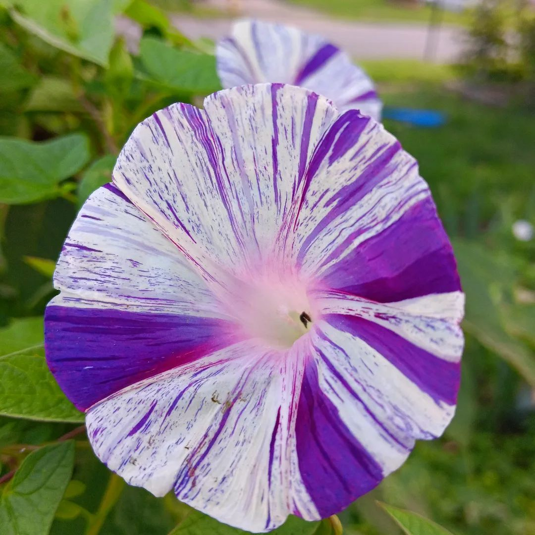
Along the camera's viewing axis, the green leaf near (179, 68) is 206 mm out.
